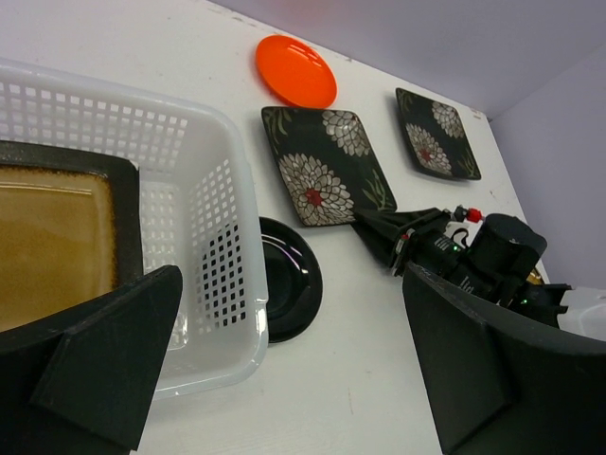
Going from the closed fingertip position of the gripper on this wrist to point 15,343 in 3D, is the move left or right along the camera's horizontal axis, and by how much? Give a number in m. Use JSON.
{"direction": "left", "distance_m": 0.051}

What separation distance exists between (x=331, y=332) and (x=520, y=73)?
0.739 metres

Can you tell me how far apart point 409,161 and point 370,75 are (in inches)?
7.52

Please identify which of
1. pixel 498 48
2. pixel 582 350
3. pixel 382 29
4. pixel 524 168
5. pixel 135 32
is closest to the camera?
pixel 582 350

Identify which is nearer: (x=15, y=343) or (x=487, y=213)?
(x=15, y=343)

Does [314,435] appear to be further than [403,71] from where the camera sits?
No

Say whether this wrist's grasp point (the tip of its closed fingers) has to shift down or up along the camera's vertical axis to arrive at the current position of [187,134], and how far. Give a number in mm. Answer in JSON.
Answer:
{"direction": "up", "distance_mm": 113}

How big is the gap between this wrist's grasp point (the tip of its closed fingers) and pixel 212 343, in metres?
0.220

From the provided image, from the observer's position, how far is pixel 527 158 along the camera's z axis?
86.0cm

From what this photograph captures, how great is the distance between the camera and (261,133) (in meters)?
0.516

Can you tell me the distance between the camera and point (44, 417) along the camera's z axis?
0.238ft

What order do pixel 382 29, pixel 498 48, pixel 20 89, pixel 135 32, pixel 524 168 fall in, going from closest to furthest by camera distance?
pixel 20 89 → pixel 135 32 → pixel 382 29 → pixel 498 48 → pixel 524 168

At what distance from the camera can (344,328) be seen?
46.2 centimetres

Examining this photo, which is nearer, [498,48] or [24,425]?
[24,425]

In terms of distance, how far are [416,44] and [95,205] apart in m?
0.634

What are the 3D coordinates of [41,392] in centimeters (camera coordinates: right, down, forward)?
(-5.2, 3.1, 7.2)

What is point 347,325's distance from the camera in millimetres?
466

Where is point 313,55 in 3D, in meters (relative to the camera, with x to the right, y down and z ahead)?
(0.014, -0.299, 0.623)

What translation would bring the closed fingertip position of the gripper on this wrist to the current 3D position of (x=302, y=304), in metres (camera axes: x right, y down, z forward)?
(0.002, 0.068, 0.285)

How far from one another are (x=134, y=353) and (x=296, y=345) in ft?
1.076

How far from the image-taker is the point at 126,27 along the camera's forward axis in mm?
467

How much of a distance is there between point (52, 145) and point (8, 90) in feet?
0.176

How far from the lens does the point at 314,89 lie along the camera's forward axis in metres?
0.603

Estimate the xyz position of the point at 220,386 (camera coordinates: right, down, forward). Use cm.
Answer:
(-6.2, 11.2, 26.9)

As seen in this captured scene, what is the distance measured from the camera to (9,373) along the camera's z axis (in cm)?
6.4

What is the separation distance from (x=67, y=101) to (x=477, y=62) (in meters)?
0.758

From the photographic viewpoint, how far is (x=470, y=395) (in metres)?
0.091
